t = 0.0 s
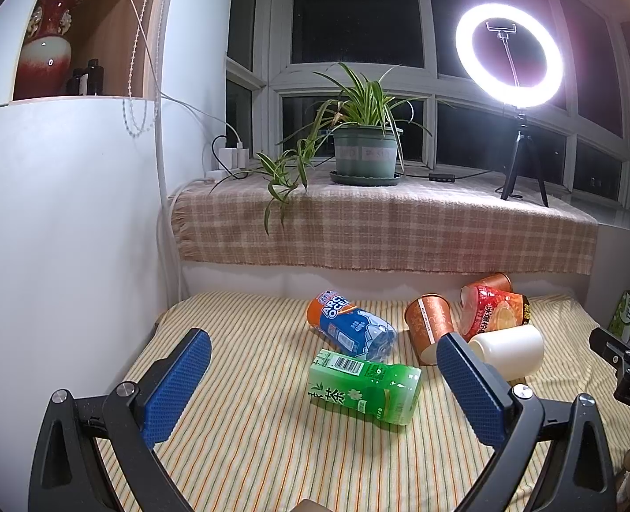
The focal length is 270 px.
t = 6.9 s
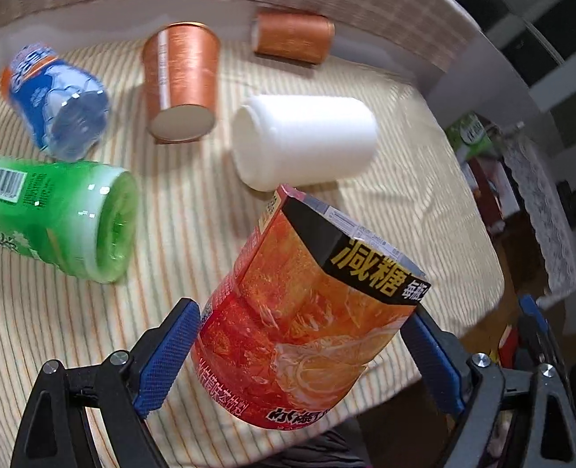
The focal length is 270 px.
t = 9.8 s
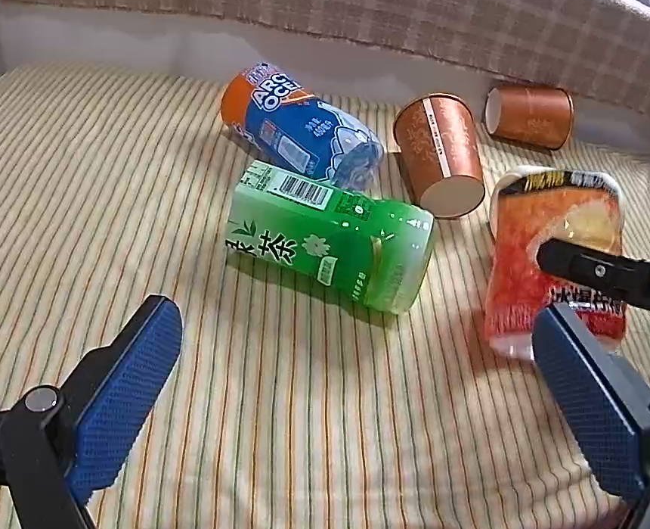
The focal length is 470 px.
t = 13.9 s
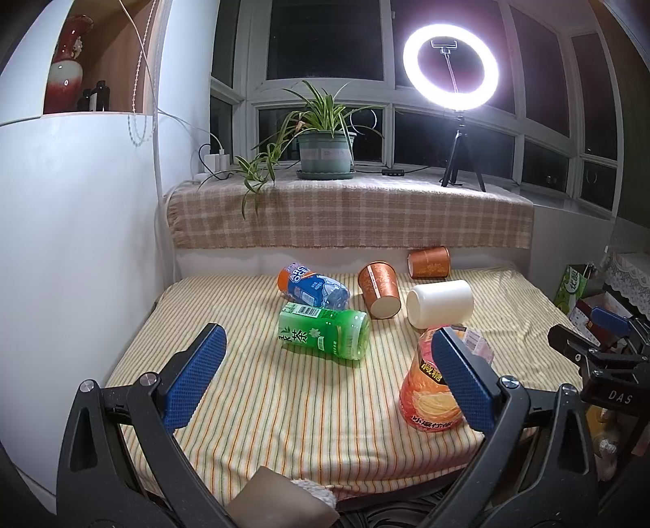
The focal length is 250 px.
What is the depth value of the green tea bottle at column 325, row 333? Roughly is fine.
31 cm
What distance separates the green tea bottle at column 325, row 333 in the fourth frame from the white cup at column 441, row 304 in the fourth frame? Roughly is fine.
18 cm
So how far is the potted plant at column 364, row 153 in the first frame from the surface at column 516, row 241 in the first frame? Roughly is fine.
34 cm
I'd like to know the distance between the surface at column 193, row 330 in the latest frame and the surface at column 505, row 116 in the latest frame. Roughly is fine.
178 cm
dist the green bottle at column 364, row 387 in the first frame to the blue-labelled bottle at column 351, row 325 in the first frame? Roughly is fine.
10 cm
